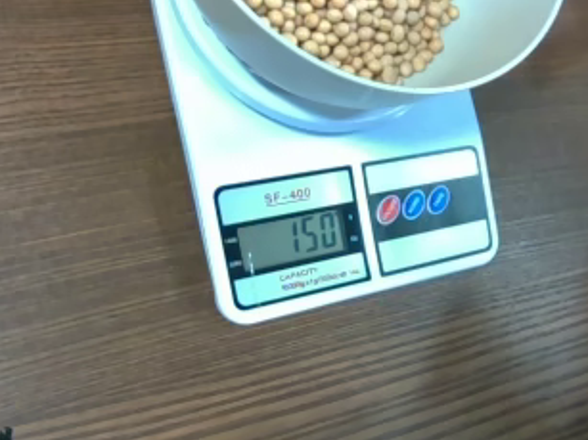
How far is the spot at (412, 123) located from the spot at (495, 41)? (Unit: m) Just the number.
0.060
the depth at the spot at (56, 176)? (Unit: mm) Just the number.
276
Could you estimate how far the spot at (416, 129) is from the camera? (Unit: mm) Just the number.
309
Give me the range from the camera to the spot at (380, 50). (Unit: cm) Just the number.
27.8
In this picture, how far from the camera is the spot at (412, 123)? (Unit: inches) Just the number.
12.1
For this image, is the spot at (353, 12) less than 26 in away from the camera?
Yes
